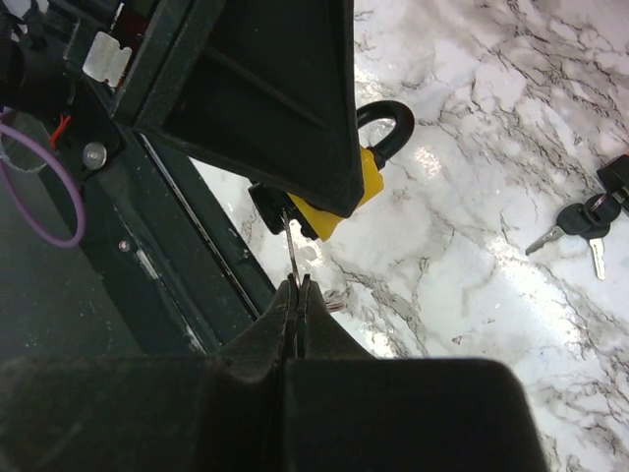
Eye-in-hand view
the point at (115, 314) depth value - 16.0 in
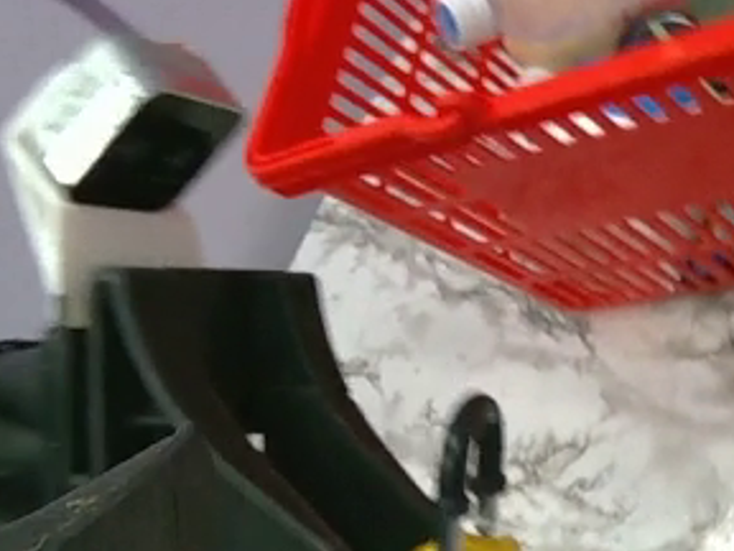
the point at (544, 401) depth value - 24.8 in
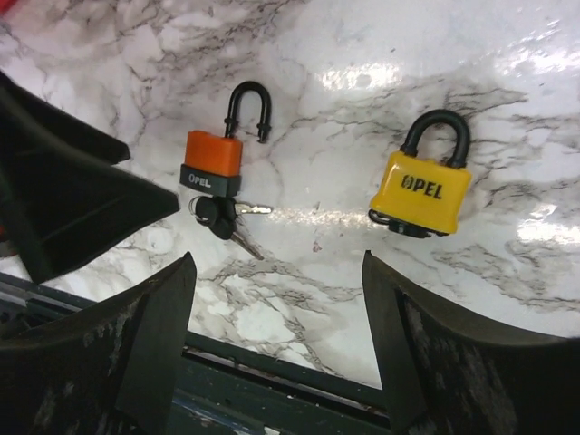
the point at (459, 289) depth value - 8.7 in
